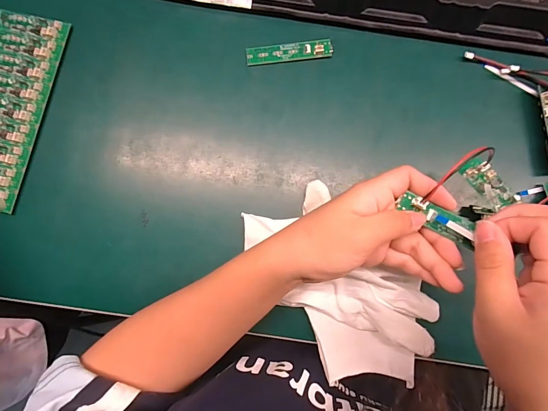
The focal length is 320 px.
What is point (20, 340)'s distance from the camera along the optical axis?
0.46 metres

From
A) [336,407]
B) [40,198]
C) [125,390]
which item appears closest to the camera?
[125,390]

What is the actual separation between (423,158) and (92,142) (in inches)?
12.55

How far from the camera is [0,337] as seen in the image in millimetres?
441

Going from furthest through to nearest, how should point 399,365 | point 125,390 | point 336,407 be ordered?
point 399,365 > point 336,407 > point 125,390

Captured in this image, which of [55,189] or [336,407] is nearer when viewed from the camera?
[336,407]

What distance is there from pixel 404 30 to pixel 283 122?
0.482 ft

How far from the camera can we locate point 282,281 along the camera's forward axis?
0.23 metres

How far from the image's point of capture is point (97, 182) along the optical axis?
1.024 ft

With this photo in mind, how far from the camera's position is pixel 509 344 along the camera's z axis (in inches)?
6.83

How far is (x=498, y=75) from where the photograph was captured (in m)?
0.31

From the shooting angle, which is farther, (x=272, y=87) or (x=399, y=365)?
(x=272, y=87)

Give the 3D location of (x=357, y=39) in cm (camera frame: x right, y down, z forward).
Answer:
(8.2, -16.3, 31.7)

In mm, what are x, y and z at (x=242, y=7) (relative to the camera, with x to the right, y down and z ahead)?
(-31, -196, 319)

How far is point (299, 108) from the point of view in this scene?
0.32 meters

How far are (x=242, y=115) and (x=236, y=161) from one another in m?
0.05

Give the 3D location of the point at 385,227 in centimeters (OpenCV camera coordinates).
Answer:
(7.2, 1.4, 20.6)

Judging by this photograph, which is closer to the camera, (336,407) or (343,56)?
(336,407)

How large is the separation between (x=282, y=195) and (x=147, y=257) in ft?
0.46

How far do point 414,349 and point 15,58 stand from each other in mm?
456

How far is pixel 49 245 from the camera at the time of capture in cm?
30.8

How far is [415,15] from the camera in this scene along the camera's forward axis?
0.30 m

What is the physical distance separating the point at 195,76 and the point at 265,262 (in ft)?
0.69
